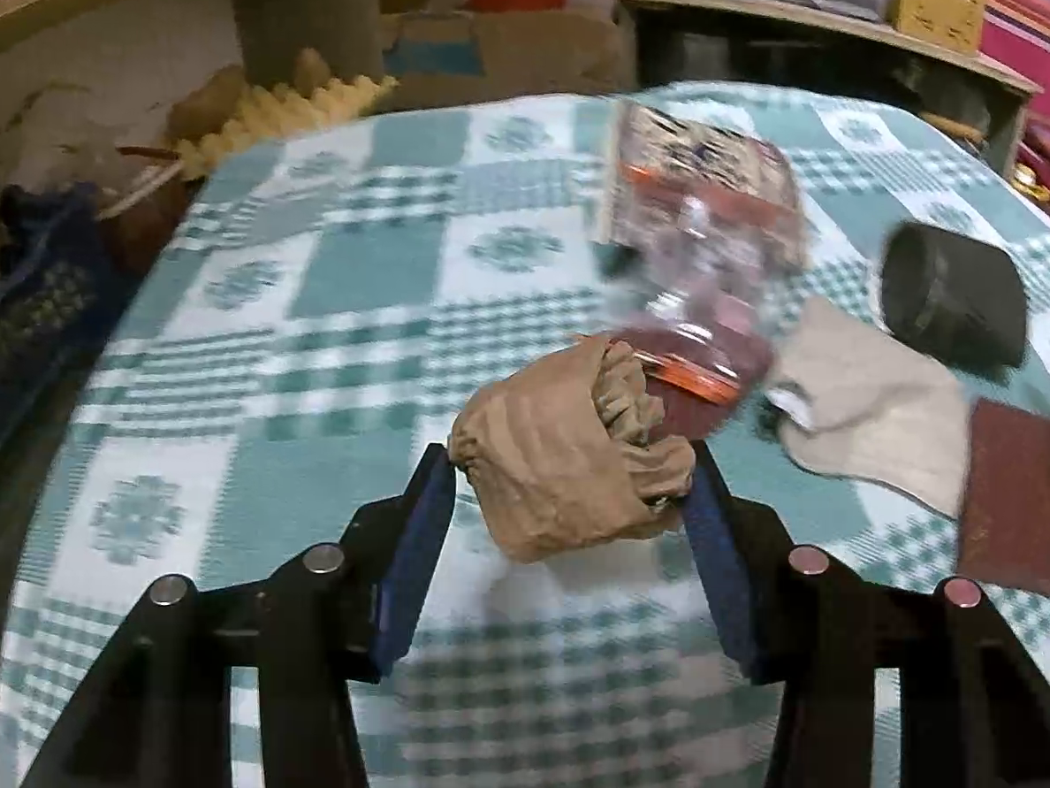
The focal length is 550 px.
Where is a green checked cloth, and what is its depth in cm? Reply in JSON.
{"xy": [566, 738], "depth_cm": 11.6}
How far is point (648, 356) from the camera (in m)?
0.197
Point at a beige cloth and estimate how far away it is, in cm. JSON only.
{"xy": [561, 467], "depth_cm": 10.1}
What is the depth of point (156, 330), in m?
0.241
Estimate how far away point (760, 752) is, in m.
0.109
